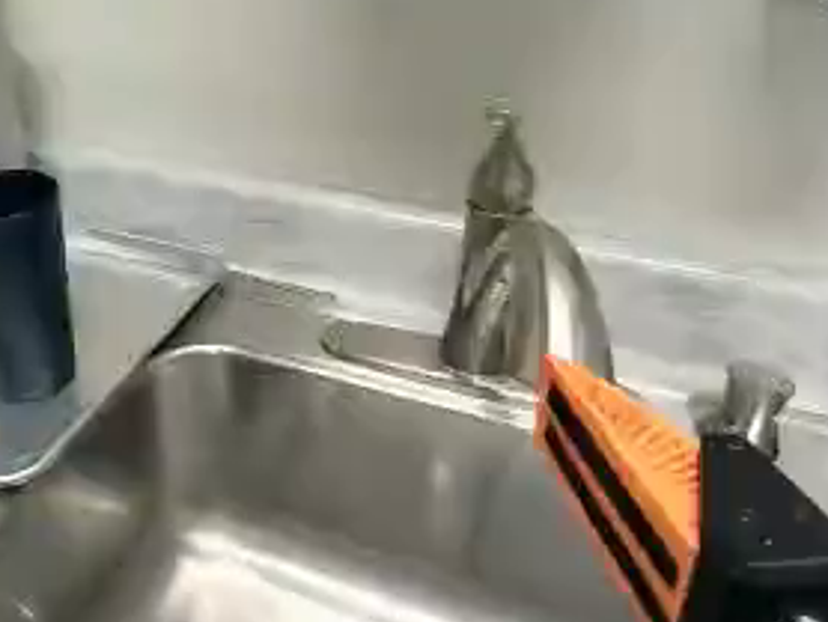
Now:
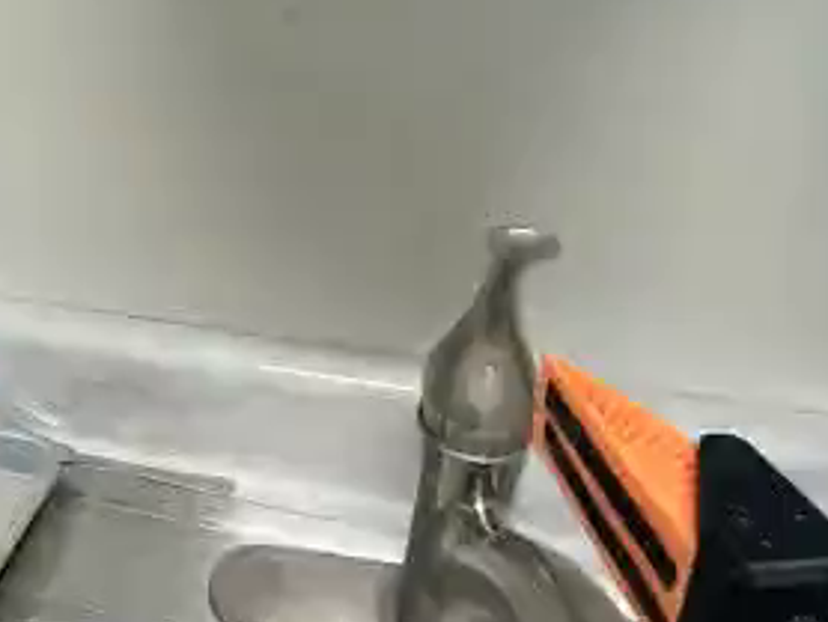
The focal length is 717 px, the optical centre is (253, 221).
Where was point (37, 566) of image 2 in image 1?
[205, 321]
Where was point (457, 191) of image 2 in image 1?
[504, 94]
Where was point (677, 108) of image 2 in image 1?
[638, 43]
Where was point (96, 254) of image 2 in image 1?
[266, 132]
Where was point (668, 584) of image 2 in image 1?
on the gripper
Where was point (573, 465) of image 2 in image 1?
on the gripper
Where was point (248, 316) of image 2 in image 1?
[360, 180]
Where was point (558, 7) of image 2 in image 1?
out of view
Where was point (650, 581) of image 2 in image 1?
on the gripper
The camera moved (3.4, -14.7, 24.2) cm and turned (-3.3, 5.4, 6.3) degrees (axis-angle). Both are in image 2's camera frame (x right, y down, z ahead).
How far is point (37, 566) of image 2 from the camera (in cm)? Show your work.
Match in image 1: (205, 321)
Lens distortion: small
Corrected for the turn = (205, 321) rotated by (3.3, -5.4, -6.3) degrees = (146, 288)
Parallax in y = 288 − 566 = -278 px
Pixels from centre = 288 − 221 = 67 px
Depth = (focal length × move down − pixels from centre × move ahead) / parallax = (717 × (-14.7) − 67 × 24.2) / (-278) = (-10539.9 − 1621.4) / (-278) = -12161.3 / (-278) = 43.7 cm
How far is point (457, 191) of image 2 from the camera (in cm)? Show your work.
Match in image 1: (504, 94)
Lens distortion: small
Corrected for the turn = (504, 94) rotated by (3.3, -5.4, -6.3) degrees = (416, 32)
Parallax in y = 32 − 191 = -159 px
Pixels from centre = 32 − 221 = -189 px
Depth = (focal length × move down − pixels from centre × move ahead) / parallax = (717 × (-14.7) − (-189) × 24.2) / (-159) = (-10539.9 − (-4573.8)) / (-159) = -5966.1 / (-159) = 37.5 cm
